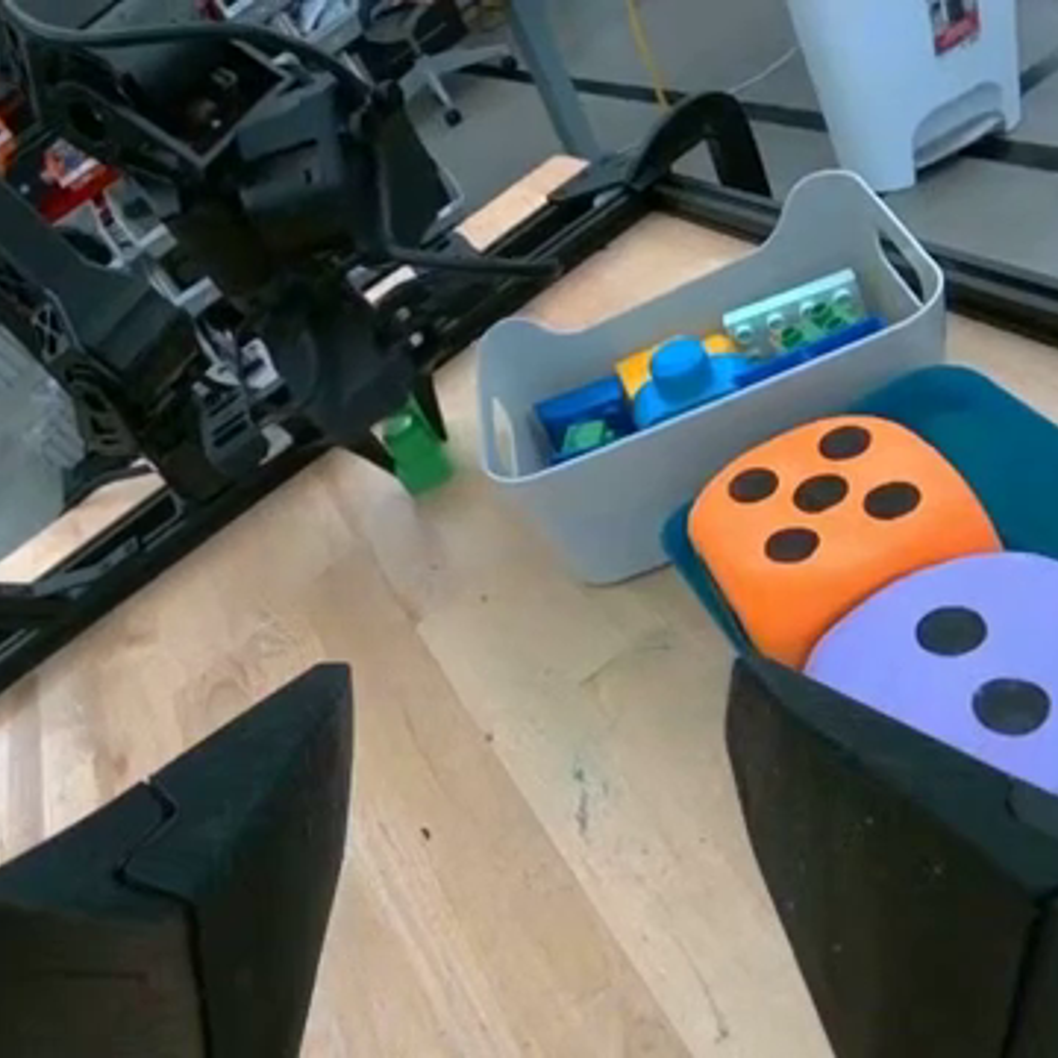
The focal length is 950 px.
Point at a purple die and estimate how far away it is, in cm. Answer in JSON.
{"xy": [991, 650], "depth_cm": 24.5}
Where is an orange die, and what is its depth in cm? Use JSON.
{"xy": [841, 509], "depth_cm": 29.9}
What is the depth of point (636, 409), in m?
0.462
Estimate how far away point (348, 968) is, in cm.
36.9
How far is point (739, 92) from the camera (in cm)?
273.6
